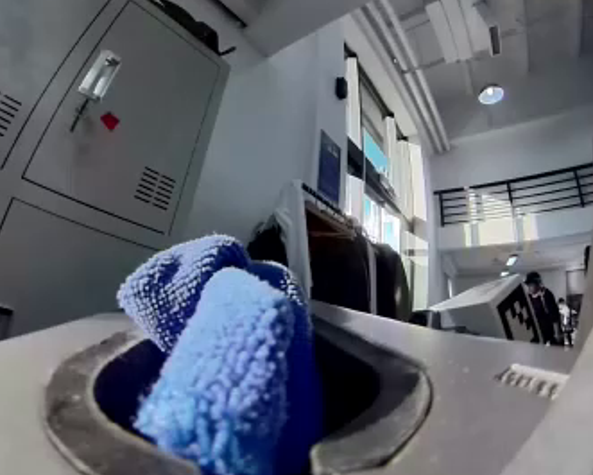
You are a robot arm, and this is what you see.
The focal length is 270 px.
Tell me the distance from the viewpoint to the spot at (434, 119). 5.1 metres
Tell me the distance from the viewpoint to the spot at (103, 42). 0.3 metres
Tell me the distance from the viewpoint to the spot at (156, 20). 0.4 metres
